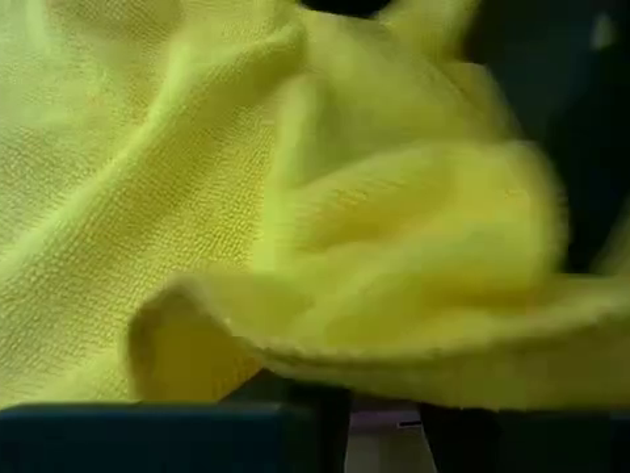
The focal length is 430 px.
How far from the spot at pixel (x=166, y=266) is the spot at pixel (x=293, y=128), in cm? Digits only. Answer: 5.0
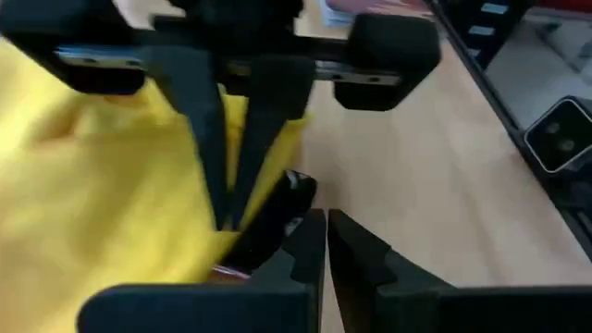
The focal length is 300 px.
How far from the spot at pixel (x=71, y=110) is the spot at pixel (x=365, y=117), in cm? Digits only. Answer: 22.0
